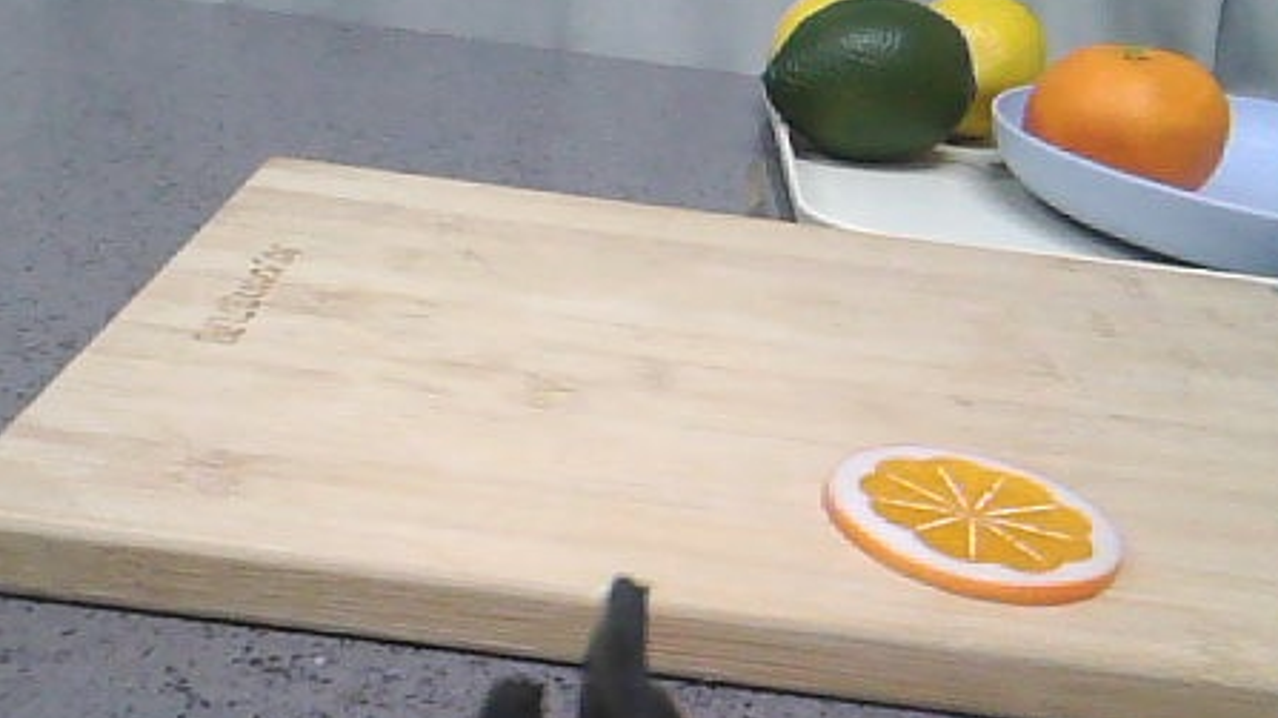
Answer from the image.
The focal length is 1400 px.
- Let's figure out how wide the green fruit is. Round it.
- ~7 cm
